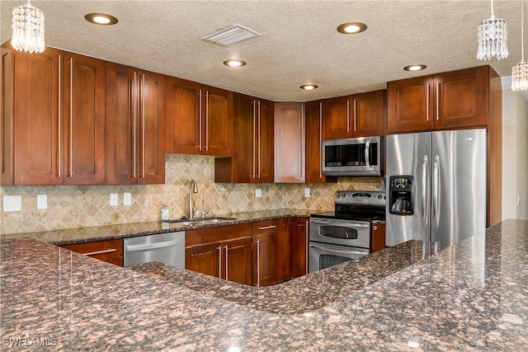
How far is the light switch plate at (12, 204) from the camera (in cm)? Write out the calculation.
Endpoints: (3, 203), (21, 203)
True size ≈ 14.1 cm
Size in pixels = 21 − 3 = 18 px
Focal length ≈ 390 px
Distance = focal length × true size ÷ size in pixels = 390 × 14.1 ÷ 18 = 305.5 cm
